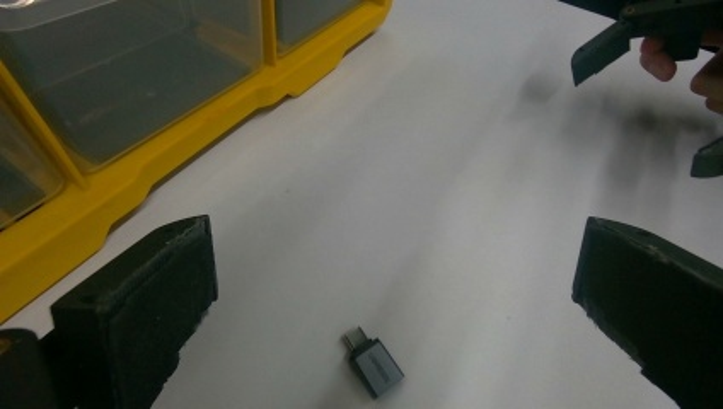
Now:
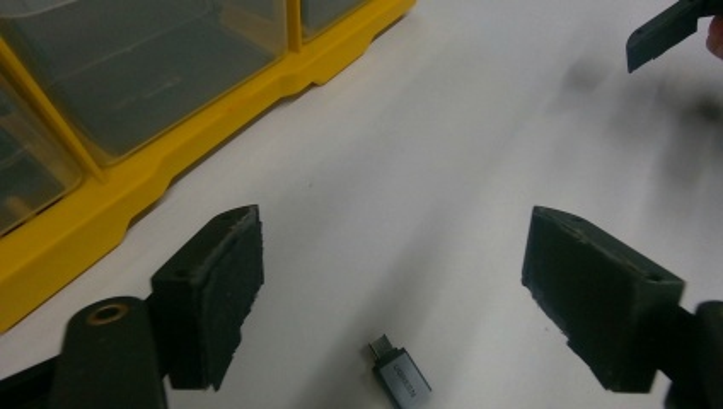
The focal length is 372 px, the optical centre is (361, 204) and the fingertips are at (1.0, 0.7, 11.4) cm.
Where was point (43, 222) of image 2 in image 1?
[23, 228]
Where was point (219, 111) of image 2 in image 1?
[197, 121]
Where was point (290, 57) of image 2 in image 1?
[266, 70]
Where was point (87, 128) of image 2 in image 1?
[70, 137]
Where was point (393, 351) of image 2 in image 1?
[368, 341]
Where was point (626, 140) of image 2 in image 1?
[576, 147]
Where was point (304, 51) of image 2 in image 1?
[279, 65]
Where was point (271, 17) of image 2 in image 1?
[248, 33]
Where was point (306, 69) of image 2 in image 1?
[281, 81]
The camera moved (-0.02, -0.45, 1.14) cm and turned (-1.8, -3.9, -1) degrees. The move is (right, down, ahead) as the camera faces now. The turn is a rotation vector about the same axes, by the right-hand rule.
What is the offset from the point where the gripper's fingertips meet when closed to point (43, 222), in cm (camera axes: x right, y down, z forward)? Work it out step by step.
Same point in image 1: (23, 228)
Lens distortion: small
With the camera's turn undone = (23, 228) rotated by (1.8, 3.9, 1) degrees = (67, 210)
Shift in x = 67 - 43 = 24 px
Pixels from centre = 67 - 361 = -294 px
Depth = (focal length * move right - pixels from centre * move ahead) / shift = (372 * (-0.02) - (-294) * 1.14) / 24 = (-7.44 - (-335.16)) / 24 = 327.72 / 24 = 13.7 cm
Right of the camera ≈ -11.9 cm
Down from the camera ≈ 0.7 cm
From the fingertips = (right, down, depth) - fingertips = (-11.9, 0.7, 13.7) - (1.0, 0.7, 11.4) = (-12.9, 0.0, 2.3) cm
Is that point where the fingertips would close? no
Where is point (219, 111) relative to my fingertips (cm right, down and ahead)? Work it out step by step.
Same point in image 1: (197, 121)
Lens distortion: small
With the camera's turn undone = (197, 121) rotated by (1.8, 3.9, 1) degrees = (227, 108)
Shift in x = 227 - 219 = 8 px, too small to triangulate
Depth by eye ≈ 17.9 cm
Right of the camera = (x - centre x) * depth / focal length = (219 - 361) * 17.9 / 372 = -6.8 cm
Down from the camera = (y - centre y) * depth / focal length = (111 - 204) * 17.9 / 372 = -4.5 cm
From the fingertips = (right, down, depth) - fingertips = (-6.8, -4.5, 17.9) - (1.0, 0.7, 11.4) = (-7.8, -5.2, 6.5) cm
Is that point where the fingertips would close? no
